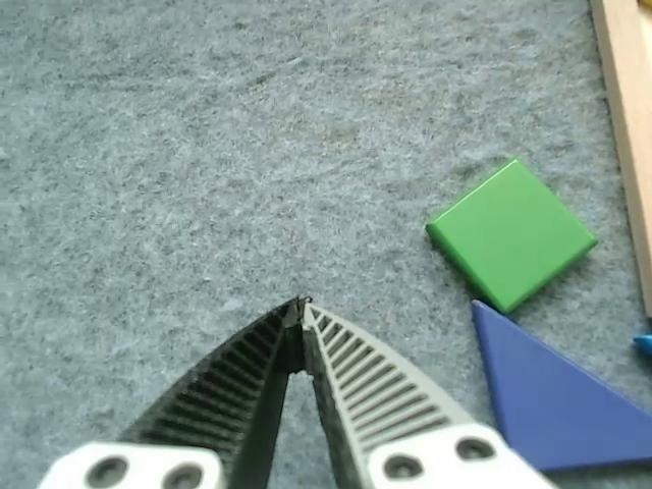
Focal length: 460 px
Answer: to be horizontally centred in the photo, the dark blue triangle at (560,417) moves left.
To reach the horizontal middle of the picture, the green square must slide left.
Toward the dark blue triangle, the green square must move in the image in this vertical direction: down.
